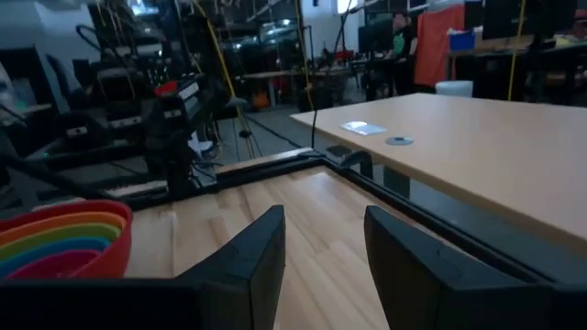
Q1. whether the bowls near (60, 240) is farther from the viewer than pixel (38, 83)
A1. no

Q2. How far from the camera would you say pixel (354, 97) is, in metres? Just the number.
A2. 4.999

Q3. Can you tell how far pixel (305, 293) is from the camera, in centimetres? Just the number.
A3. 37.8

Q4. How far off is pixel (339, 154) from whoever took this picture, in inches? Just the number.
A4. 34.2

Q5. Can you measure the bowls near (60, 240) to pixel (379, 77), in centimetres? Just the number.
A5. 453.6

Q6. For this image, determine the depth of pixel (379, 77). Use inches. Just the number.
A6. 174.0

